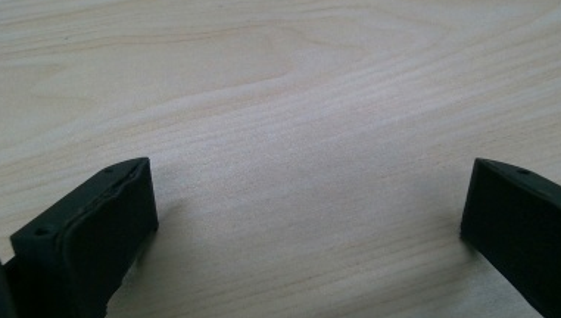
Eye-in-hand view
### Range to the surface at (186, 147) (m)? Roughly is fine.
0.11

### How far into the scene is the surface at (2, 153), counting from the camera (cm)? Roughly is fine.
11

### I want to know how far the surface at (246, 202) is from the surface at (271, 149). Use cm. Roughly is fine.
2

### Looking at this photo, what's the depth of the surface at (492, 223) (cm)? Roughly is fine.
8

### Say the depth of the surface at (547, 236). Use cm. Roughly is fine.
6

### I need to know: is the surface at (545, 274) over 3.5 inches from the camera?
No

